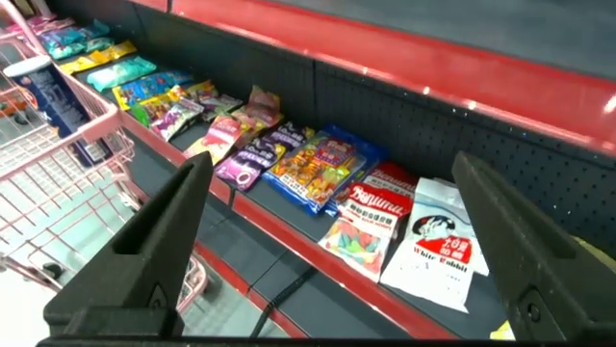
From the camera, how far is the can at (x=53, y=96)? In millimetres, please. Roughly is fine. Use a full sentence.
The camera is separated from the can at (x=53, y=96) by 545 millimeters.
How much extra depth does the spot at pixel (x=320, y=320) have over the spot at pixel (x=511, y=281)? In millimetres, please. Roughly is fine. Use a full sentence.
How much farther the spot at pixel (x=320, y=320) is than the spot at pixel (x=511, y=281) from the camera: 818 millimeters.
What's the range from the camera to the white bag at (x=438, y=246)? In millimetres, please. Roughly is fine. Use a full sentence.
The scene depth at the white bag at (x=438, y=246) is 554 millimeters.
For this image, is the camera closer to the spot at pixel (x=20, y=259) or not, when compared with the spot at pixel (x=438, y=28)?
no
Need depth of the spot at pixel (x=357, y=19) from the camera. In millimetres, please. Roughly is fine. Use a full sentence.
Relative to the camera, the spot at pixel (x=357, y=19) sits at a depth of 282 millimeters.
